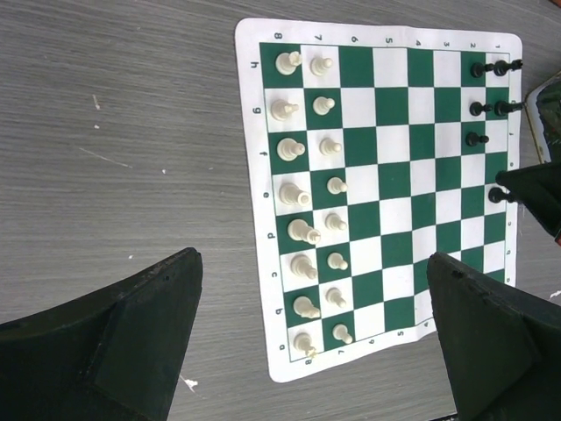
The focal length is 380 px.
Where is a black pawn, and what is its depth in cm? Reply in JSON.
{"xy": [479, 109], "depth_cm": 41.5}
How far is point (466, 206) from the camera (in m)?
0.439
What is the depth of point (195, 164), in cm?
30.9
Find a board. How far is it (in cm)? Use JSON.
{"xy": [416, 210], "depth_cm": 40.9}
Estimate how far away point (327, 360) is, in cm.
39.1
